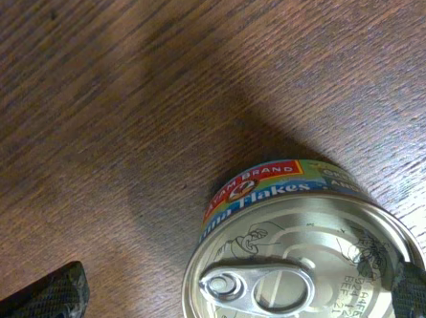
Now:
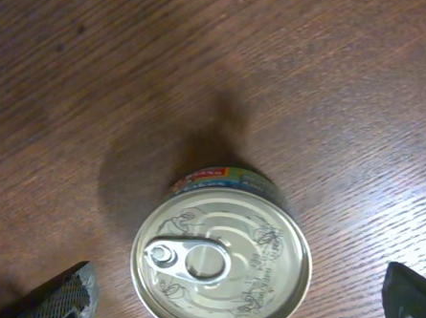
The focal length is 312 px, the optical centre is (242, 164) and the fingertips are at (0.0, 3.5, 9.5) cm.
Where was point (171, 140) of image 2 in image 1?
[211, 128]
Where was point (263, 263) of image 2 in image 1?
[358, 286]
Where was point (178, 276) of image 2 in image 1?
[244, 310]
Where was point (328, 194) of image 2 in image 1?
[419, 184]
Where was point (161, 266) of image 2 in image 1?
[222, 300]
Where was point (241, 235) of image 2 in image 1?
[330, 253]
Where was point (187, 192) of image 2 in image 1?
[259, 203]
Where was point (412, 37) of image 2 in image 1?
out of view
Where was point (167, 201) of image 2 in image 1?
[230, 216]
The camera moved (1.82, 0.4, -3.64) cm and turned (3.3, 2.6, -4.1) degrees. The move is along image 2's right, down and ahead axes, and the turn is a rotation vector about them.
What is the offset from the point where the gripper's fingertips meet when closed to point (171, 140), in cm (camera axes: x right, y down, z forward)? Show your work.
Same point in image 1: (211, 128)
Lens distortion: small
Without the rotation = (211, 128) rotated by (-3.3, -2.6, 4.1) degrees = (199, 143)
Shift in x = 199 - 171 = 28 px
Pixels from centre = 199 - 242 = -43 px
Depth = (focal length · move right - pixels from centre · move ahead) / shift = (312 · 1.82 - (-43) · (-3.64)) / 28 = (567.84 - 156.52) / 28 = 411.32 / 28 = 14.7 cm
Right of the camera = (x - centre x) · depth / focal length = (171 - 242) · 14.7 / 312 = -3.3 cm
Down from the camera = (y - centre y) · depth / focal length = (140 - 164) · 14.7 / 312 = -1.1 cm
Offset = (right, down, depth) - fingertips = (-3.3, -1.1, 14.7) - (0.0, 3.5, 9.5) = (-3.3, -4.6, 5.2) cm
Would closing now pinch that exact spot? no
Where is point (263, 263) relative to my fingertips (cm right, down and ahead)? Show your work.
Same point in image 1: (358, 286)
Lens distortion: small
Without the rotation = (358, 286) rotated by (-3.3, -2.6, 4.1) degrees = (335, 313)
Shift in x = 335 - 263 = 72 px
Pixels from centre = 335 - 242 = 93 px
Depth = (focal length · move right - pixels from centre · move ahead) / shift = (312 · 1.82 - 93 · (-3.64)) / 72 = (567.84 - (-338.52)) / 72 = 906.36 / 72 = 12.6 cm
Right of the camera = (x - centre x) · depth / focal length = (263 - 242) · 12.6 / 312 = 0.8 cm
Down from the camera = (y - centre y) · depth / focal length = (263 - 164) · 12.6 / 312 = 4.0 cm
Offset = (right, down, depth) - fingertips = (0.8, 4.0, 12.6) - (0.0, 3.5, 9.5) = (0.8, 0.5, 3.1) cm
Would closing now pinch that exact spot? no
